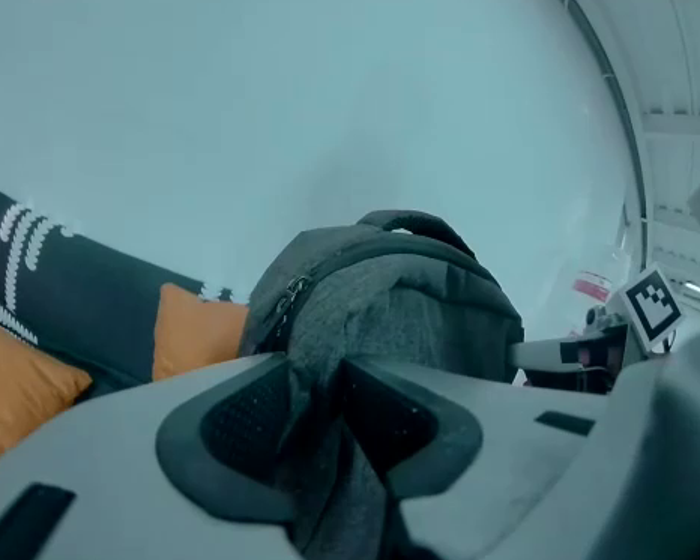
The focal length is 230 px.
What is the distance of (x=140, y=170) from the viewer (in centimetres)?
30.5

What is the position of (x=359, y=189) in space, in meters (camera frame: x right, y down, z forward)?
(0.026, -0.203, 0.489)

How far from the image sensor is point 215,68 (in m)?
0.279

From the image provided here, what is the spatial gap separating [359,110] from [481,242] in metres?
0.544

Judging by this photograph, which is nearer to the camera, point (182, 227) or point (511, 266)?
point (182, 227)

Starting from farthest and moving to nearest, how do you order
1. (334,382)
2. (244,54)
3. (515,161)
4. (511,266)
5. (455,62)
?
(511,266) > (515,161) > (455,62) > (244,54) > (334,382)

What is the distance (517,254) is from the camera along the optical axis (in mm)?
790

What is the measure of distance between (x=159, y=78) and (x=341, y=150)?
42.2 centimetres

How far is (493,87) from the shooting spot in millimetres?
516

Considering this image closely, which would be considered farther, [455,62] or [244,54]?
[455,62]

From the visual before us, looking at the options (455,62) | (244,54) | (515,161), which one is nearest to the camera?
(244,54)

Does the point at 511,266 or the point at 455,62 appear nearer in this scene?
the point at 455,62

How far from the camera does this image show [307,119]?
390 millimetres

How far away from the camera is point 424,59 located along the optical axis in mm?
417

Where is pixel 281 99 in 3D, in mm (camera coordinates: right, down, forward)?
(-130, -363, 356)

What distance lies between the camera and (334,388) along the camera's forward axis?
0.108 m

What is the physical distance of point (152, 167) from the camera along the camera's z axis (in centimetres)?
31.4

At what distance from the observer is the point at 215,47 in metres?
0.258

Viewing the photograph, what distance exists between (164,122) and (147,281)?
33.8 centimetres

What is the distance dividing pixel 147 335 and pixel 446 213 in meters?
0.795

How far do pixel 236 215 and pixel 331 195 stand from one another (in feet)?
0.686

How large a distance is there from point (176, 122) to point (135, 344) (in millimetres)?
485

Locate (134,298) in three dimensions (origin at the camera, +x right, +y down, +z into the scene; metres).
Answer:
(-0.452, 0.057, 0.361)
